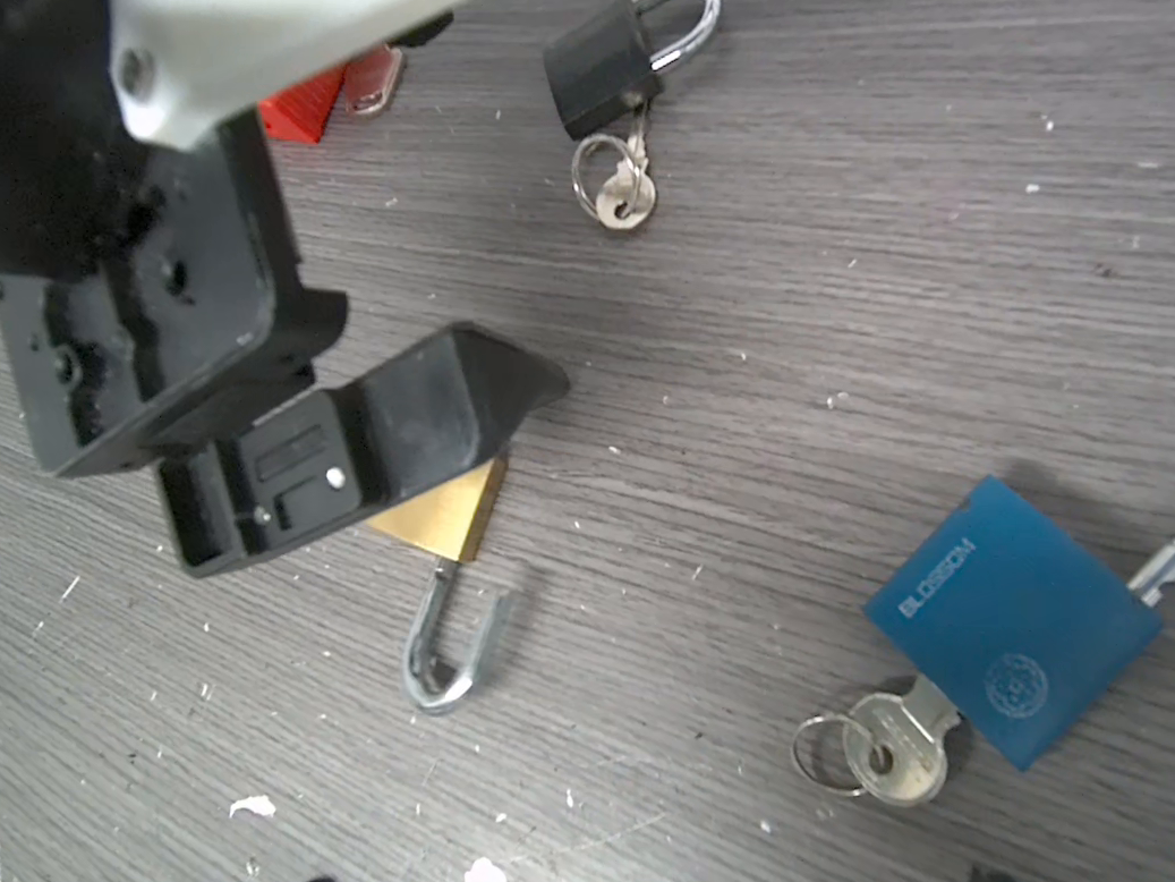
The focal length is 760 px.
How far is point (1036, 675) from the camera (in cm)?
13.2
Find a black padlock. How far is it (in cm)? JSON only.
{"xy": [598, 64], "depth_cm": 20.6}
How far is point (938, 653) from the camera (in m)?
0.138
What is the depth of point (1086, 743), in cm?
13.8
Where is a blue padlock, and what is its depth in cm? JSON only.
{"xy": [1006, 611], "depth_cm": 13.5}
